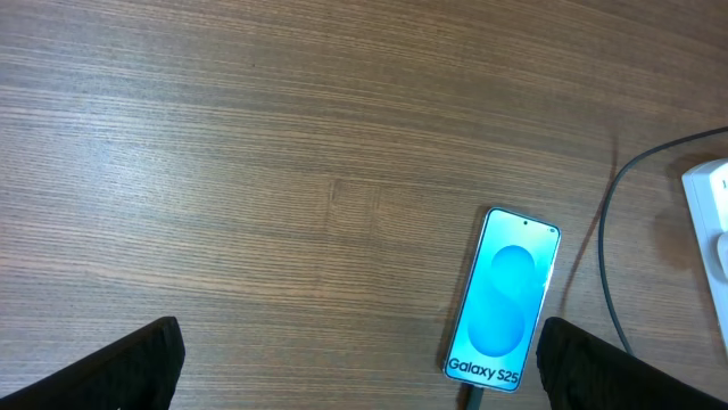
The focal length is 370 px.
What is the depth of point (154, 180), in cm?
27.0
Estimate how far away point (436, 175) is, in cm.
30.7
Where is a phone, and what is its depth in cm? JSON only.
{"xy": [512, 268], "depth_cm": 31.0}
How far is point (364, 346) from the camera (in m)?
0.30
